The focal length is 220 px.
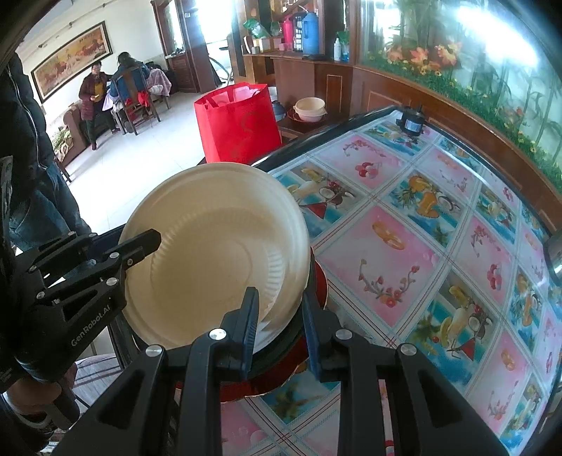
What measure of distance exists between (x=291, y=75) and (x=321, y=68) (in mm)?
266

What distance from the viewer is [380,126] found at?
42.6 centimetres

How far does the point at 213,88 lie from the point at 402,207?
3.77m

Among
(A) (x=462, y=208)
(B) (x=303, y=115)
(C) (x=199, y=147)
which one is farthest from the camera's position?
(C) (x=199, y=147)

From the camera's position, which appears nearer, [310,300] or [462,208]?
[310,300]

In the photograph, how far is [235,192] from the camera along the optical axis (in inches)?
6.67

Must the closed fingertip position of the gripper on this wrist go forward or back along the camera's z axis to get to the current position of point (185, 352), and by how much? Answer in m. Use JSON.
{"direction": "back", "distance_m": 0.058}

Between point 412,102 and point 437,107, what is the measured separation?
0.15 m

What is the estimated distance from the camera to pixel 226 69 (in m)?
2.86

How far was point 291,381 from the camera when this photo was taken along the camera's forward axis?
17.8cm

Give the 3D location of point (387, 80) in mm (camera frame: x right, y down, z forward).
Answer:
(624, -902, 883)

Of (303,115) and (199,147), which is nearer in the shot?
(303,115)

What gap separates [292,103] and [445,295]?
161.2 centimetres

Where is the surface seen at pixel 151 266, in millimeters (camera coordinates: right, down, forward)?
(-109, 25, 162)

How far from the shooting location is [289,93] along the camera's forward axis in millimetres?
1352

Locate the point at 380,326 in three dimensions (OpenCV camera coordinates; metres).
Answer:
(0.109, 0.095, 0.201)

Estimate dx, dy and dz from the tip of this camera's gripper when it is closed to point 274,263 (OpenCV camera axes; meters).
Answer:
(-0.004, -0.017, 0.032)

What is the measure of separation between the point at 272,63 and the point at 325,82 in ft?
2.66

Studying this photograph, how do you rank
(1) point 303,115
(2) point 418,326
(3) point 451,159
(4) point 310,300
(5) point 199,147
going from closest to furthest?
(4) point 310,300, (2) point 418,326, (3) point 451,159, (1) point 303,115, (5) point 199,147

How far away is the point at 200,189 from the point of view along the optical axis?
0.555ft

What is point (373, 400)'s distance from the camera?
44 mm

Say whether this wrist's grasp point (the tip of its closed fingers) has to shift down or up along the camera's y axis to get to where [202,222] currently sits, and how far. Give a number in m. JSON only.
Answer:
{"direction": "up", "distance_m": 0.049}

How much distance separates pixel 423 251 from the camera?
9.59 inches

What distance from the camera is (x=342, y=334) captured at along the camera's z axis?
0.245 ft

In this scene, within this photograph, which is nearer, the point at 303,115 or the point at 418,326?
the point at 418,326

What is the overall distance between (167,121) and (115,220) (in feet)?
5.50

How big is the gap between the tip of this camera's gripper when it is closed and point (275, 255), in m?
0.04
